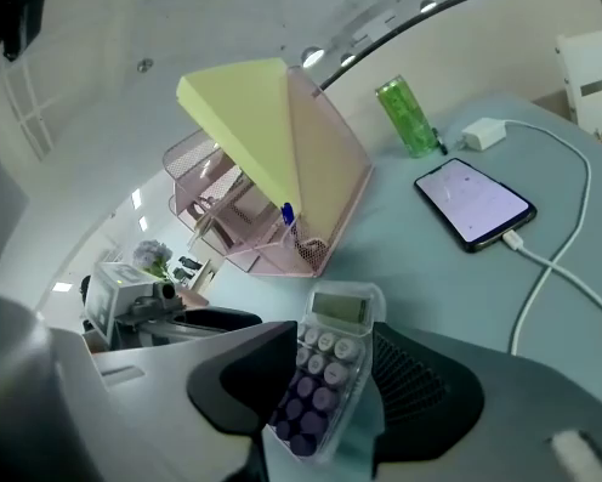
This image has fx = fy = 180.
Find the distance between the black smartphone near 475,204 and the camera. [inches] 5.1
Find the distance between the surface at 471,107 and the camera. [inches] 9.9
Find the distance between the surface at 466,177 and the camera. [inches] 6.1
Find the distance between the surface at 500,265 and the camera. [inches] 3.5
